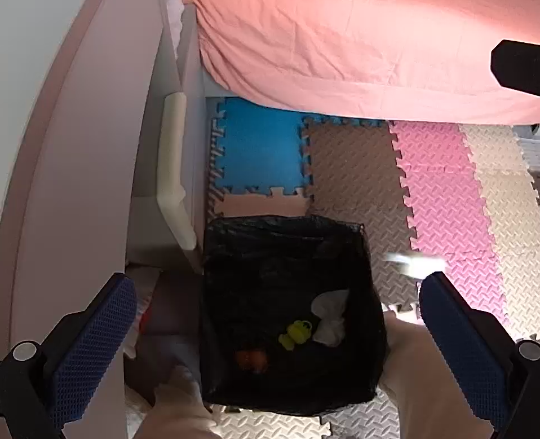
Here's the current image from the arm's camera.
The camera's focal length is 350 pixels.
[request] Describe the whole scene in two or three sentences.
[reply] A pair of gripper fingers reaches over an open black container with a few small items at the bottom, including a yellow-green one and a whitish one. Behind it are interlocking foam floor mats in blue, brown, pink and cream. A pink cloth hangs across the back, and a pale panel stands on the left.
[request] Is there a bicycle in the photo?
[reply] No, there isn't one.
[request] Is it more than 100 centimeters from the camera to the black-lined bin at pixel 287,316? Format: JSON
[reply] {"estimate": false}
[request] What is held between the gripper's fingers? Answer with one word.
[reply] Nothing
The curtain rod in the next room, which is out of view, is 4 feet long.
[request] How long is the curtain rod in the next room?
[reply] 4 feet
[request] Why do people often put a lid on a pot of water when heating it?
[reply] A lid traps heat, so the water boils faster.
